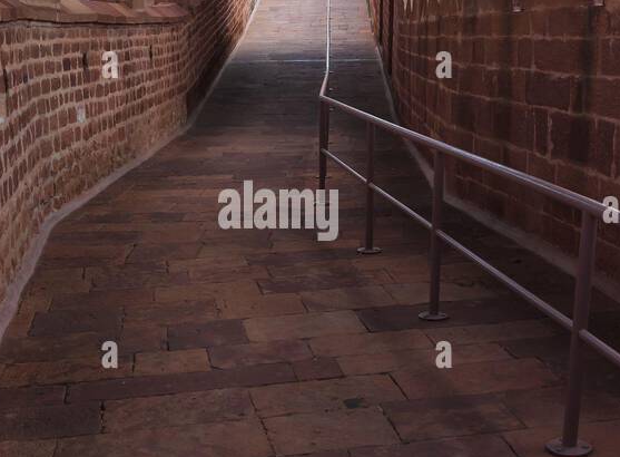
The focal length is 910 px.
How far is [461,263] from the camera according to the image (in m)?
5.94

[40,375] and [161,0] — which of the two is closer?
[40,375]

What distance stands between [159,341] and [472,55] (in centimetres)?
398

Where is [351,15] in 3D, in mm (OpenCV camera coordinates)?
(940, -4944, 21501)

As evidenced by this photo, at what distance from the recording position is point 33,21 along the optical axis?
6.55 metres

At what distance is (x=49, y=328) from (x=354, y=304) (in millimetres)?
1670

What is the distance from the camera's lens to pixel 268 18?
2241cm

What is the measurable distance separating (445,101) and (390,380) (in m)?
4.52

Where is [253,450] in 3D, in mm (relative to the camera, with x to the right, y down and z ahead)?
(-215, 835, 3397)

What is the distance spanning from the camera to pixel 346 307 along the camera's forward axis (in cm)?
508

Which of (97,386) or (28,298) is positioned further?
(28,298)

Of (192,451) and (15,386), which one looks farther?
(15,386)

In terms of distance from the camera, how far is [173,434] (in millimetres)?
3549

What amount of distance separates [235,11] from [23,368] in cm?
1628

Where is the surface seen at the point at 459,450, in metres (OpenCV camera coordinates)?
(0.55, 0.82, 3.37)

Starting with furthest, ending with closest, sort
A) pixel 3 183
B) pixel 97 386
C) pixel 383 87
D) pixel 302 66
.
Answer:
1. pixel 302 66
2. pixel 383 87
3. pixel 3 183
4. pixel 97 386

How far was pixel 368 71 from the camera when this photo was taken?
1594 cm

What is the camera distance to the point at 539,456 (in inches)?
130

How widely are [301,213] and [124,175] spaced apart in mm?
2919

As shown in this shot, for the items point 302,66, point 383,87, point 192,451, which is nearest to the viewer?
point 192,451

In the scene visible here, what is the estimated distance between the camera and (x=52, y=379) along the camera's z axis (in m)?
4.12

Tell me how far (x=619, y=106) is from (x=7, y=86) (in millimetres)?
3576

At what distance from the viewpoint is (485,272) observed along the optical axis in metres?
5.74
